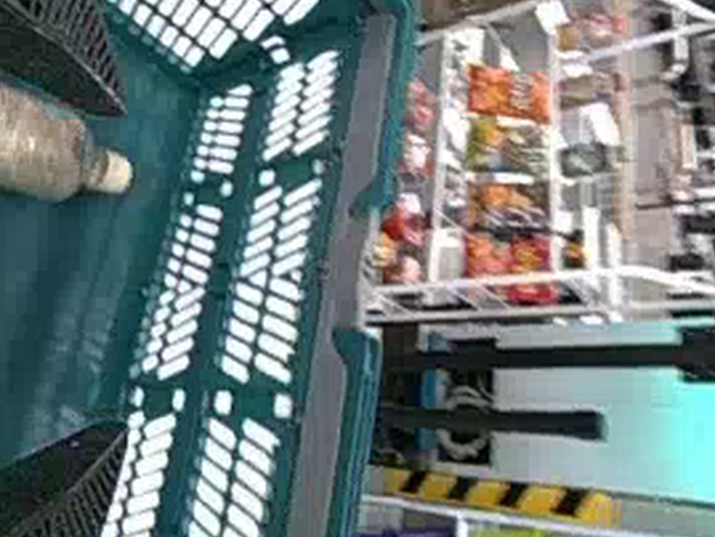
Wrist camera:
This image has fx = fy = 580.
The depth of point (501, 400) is 209 centimetres.
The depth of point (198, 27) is 48 centimetres.
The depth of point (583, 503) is 180 centimetres.
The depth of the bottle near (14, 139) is 37 centimetres.
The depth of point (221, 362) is 41 centimetres.
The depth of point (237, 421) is 38 centimetres.
